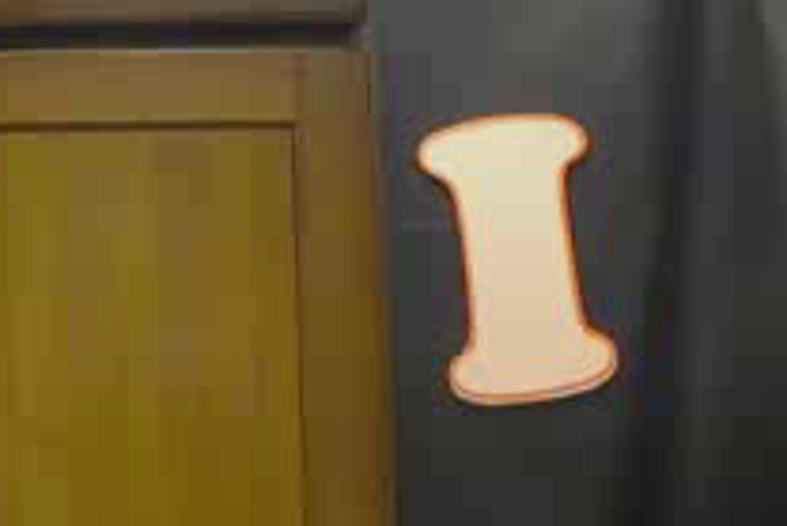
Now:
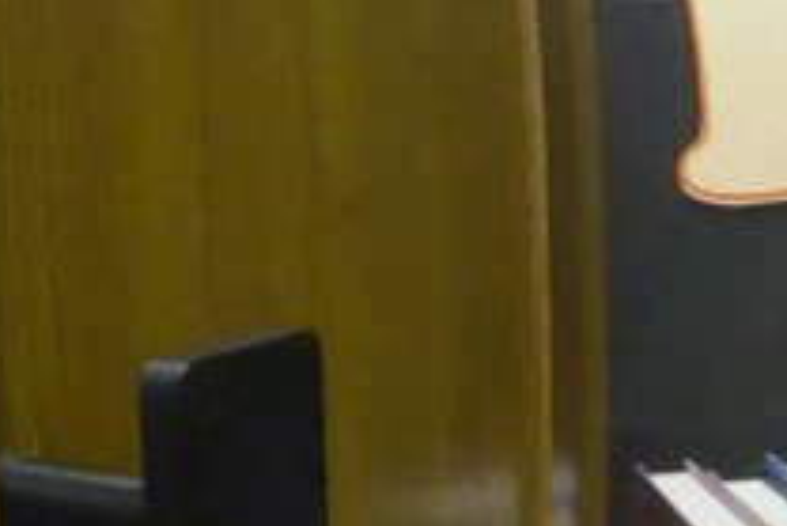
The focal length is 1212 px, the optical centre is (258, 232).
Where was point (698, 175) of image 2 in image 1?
[465, 379]
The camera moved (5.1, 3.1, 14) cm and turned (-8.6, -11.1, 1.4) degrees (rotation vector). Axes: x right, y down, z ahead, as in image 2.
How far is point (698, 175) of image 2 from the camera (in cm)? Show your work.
Same point in image 1: (465, 379)
Lens distortion: too large to triangulate
Depth ≈ 101.8 cm
